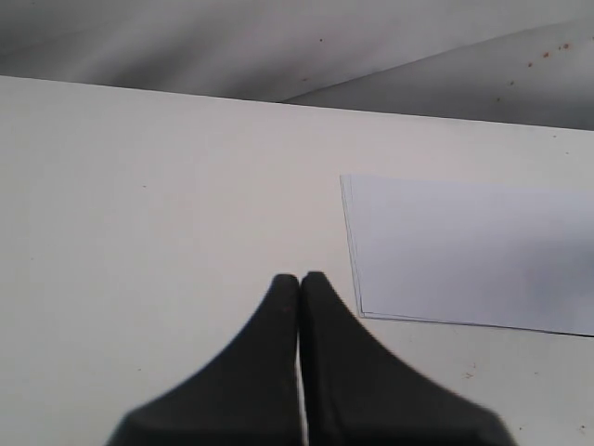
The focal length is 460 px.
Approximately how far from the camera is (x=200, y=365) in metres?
0.30

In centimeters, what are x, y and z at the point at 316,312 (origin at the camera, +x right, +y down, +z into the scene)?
(0.4, 2.2, 9.3)

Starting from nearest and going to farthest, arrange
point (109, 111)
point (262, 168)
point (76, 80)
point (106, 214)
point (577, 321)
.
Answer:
point (577, 321) → point (106, 214) → point (262, 168) → point (109, 111) → point (76, 80)

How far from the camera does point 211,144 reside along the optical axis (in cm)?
53.3

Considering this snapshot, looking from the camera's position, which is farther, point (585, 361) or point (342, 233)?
point (342, 233)

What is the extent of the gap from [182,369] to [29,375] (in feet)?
0.30

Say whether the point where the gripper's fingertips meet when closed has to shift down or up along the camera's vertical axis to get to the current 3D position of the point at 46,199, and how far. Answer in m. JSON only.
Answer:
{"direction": "up", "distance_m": 0.035}

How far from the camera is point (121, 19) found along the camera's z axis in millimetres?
675

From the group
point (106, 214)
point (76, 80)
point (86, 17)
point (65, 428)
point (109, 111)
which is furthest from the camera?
point (76, 80)

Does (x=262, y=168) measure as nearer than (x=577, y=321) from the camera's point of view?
No

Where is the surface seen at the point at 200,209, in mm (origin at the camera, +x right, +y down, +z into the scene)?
(-90, 6, 432)

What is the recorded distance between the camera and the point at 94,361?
29.6 cm

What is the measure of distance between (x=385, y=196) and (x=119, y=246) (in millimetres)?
266

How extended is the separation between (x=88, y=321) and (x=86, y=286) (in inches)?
1.31

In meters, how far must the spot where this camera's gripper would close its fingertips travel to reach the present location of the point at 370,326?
0.24

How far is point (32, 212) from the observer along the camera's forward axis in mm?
405

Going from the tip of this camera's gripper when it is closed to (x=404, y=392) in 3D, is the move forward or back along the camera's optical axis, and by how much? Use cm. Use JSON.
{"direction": "back", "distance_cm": 5.6}

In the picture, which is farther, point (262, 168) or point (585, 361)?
point (262, 168)

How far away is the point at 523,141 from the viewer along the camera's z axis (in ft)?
2.04

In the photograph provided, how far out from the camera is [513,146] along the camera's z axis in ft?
2.00

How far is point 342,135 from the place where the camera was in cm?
59.0

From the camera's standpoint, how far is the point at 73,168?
0.46 metres

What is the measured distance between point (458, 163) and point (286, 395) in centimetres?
53.8

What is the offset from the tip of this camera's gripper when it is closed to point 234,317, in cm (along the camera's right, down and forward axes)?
(-4.7, 5.2, 21.6)

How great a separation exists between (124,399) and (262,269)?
139 millimetres

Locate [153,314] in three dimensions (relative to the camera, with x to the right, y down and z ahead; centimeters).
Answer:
(-10.2, 8.0, 33.1)

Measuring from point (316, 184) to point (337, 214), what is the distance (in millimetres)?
53
